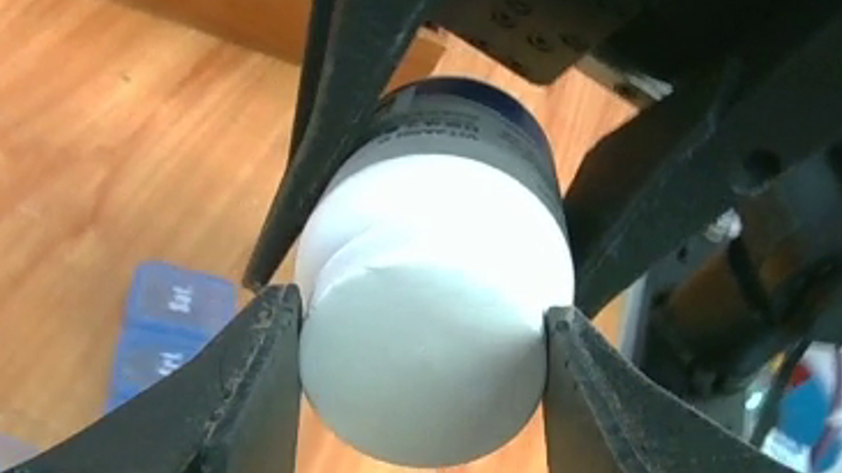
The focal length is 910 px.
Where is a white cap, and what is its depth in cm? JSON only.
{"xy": [434, 264], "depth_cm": 13.2}
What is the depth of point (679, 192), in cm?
16.8
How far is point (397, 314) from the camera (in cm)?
13.4
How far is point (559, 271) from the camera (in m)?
0.150
